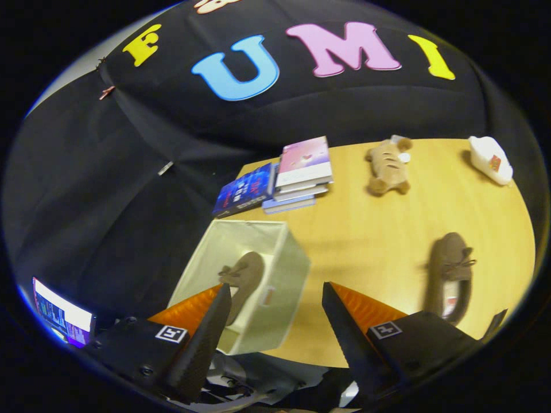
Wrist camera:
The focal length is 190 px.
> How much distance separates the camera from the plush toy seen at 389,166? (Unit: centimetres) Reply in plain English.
Approximately 44.3 cm.
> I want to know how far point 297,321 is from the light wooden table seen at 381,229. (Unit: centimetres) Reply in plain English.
Close to 31.0 cm.
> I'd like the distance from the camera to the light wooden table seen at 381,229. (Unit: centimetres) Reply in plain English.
Its depth is about 39.7 cm.
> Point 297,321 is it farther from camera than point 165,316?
Yes.
